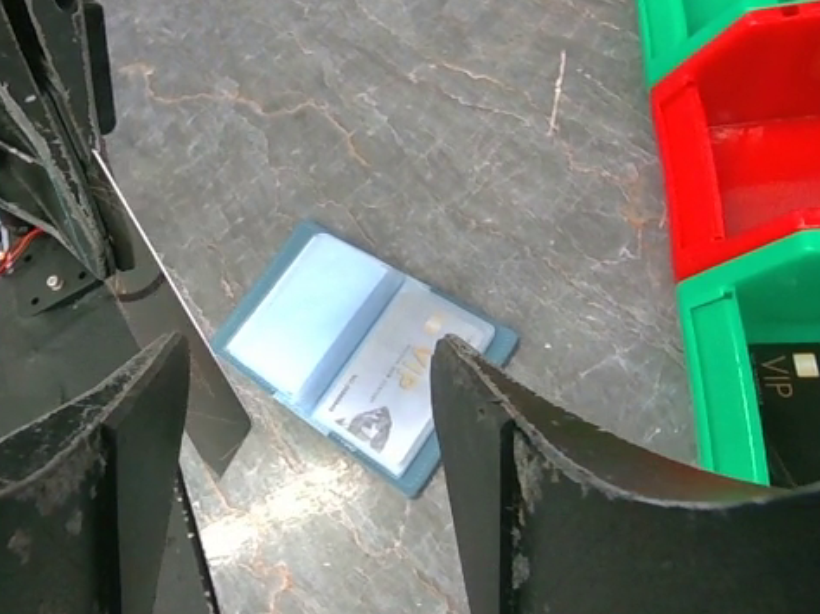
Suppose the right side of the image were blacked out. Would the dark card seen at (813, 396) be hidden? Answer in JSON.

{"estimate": "yes"}

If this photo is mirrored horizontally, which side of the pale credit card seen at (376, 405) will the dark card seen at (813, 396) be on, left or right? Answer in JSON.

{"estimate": "left"}

